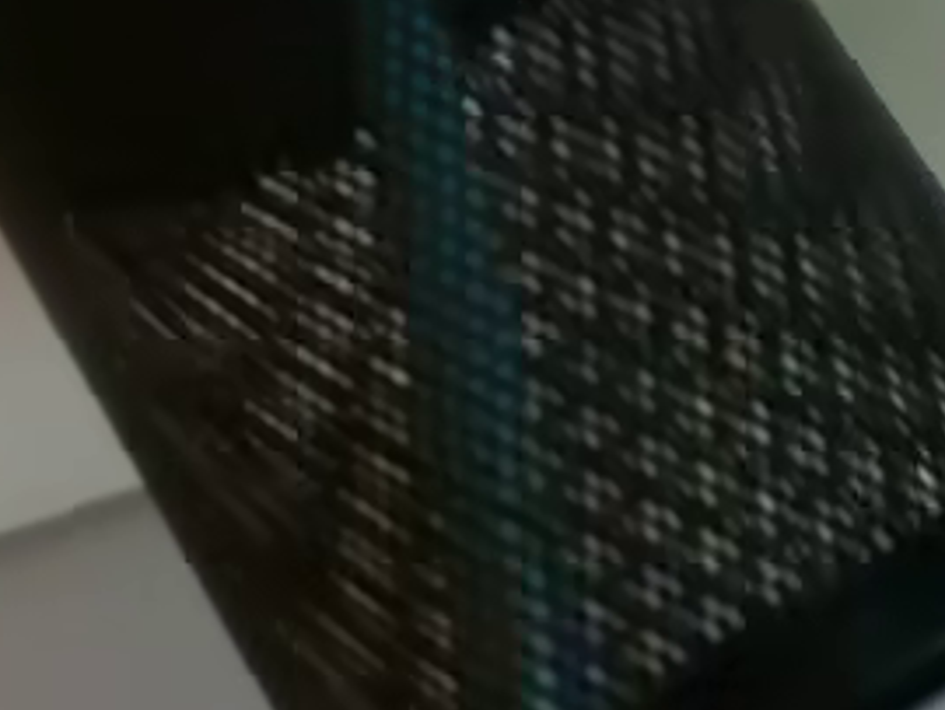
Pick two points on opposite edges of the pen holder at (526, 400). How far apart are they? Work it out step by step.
Real size ≈ 7.4 cm
Opposite edges: (173, 531), (844, 56)
Size in the image = √((844 - 173)² + (531 - 56)²) = 822 px
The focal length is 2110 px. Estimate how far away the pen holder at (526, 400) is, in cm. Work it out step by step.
Depth = focal length · real size / size in the image = 2110 · 7.4 / 822 = 19.0 cm
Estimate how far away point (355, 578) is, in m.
0.18
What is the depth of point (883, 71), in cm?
26.3
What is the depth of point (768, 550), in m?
0.17
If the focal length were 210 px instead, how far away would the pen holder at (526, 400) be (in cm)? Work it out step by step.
Depth = focal length · real size / size in the image = 210 · 7.4 / 822 = 1.9 cm
